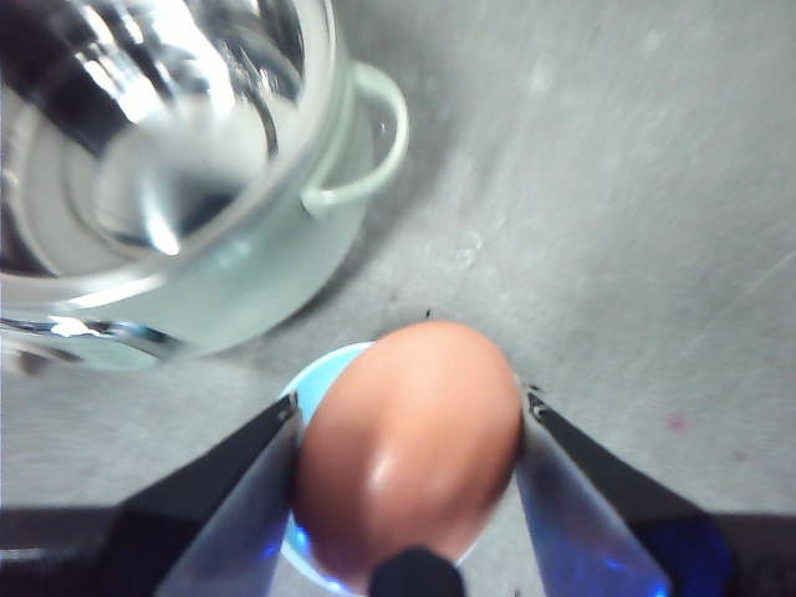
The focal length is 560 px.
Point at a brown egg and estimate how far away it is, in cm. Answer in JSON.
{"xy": [407, 454], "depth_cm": 10.1}
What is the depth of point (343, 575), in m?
0.101
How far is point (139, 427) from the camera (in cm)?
34.5
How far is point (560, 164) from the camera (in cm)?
37.7
